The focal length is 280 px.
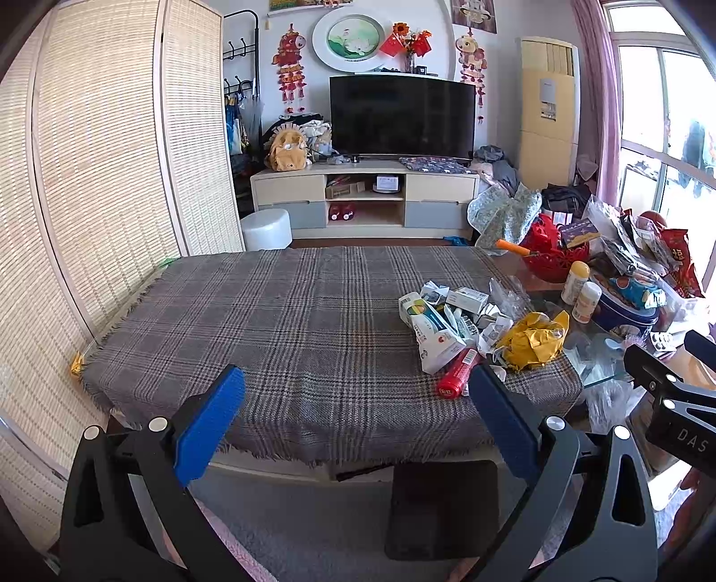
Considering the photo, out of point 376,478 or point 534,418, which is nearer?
point 534,418

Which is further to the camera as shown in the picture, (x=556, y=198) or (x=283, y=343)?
(x=556, y=198)

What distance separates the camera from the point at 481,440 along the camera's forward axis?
1.247ft

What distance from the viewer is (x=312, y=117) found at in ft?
5.480

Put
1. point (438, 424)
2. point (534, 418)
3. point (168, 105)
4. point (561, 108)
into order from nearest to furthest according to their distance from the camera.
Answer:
point (534, 418) < point (438, 424) < point (168, 105) < point (561, 108)

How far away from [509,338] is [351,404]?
0.876 feet

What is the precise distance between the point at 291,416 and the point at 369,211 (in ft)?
5.757

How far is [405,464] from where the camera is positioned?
0.407 meters

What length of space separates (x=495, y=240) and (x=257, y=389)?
163.1 centimetres

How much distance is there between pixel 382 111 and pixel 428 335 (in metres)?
1.869

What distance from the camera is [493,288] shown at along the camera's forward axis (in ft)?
1.689

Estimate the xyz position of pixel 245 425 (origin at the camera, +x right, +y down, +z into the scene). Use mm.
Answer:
(-160, 194, 333)

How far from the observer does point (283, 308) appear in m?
0.539

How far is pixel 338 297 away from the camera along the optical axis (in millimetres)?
565

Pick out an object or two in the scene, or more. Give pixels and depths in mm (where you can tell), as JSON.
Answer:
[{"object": "crumpled yellow bag", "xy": [532, 340], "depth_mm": 340}, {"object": "small black bin", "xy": [441, 508], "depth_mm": 327}, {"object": "red tube", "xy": [457, 378], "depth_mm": 348}, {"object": "TV cabinet", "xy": [364, 201]}, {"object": "grey plaid cloth", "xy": [291, 322], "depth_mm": 503}]

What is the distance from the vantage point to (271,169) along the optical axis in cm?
165.3

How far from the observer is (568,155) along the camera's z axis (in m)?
1.349

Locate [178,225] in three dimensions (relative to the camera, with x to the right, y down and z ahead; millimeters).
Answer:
(-658, -229, 833)
